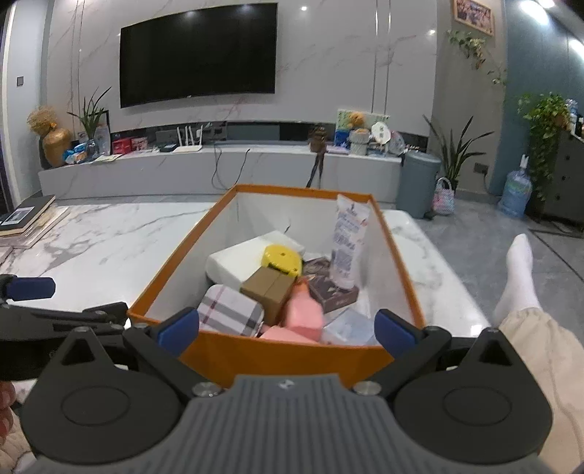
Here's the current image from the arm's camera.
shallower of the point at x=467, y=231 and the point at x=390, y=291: the point at x=390, y=291
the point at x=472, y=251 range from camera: 4 feet
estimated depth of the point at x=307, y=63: 5 feet
